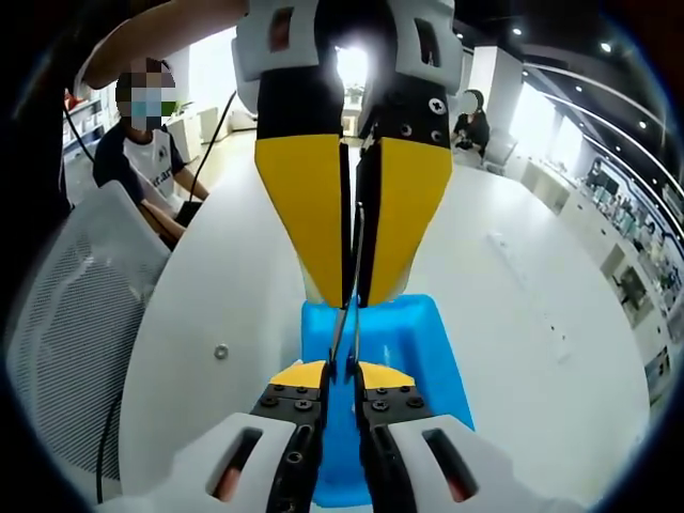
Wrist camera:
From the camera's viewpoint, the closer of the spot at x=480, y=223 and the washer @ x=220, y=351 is the washer @ x=220, y=351.
